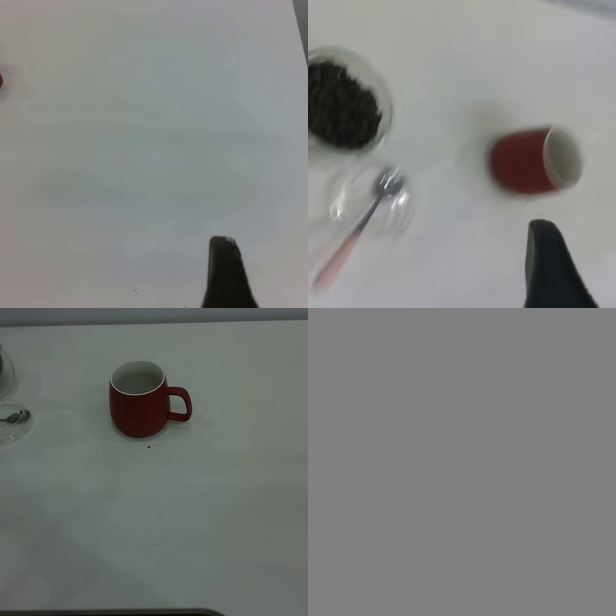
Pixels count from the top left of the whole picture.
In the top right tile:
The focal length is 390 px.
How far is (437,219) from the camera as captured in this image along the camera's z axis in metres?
0.437

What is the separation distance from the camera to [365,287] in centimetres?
37.1

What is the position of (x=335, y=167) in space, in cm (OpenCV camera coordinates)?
(-11.8, 1.3, 36.7)

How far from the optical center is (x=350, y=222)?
369mm

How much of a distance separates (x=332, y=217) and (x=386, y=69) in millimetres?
168

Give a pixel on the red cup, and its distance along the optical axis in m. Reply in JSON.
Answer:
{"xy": [527, 160], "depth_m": 0.450}

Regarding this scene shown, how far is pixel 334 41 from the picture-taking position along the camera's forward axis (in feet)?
1.275

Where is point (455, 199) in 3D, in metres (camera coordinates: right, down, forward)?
(-0.008, 0.053, 0.460)

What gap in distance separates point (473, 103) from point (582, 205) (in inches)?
10.37

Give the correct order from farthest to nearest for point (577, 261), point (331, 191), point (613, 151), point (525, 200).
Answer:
point (613, 151) > point (577, 261) > point (525, 200) > point (331, 191)

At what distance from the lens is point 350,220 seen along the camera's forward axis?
0.369 m

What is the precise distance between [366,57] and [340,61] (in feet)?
0.355

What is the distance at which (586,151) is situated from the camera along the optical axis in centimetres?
67.5

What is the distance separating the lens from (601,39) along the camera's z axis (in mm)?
792

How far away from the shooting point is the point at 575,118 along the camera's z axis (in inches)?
26.33

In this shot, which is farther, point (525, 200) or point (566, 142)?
point (525, 200)

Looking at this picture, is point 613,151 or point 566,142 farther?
point 613,151

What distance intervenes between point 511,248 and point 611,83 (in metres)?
0.446

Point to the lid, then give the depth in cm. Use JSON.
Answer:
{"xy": [370, 202], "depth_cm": 38.5}
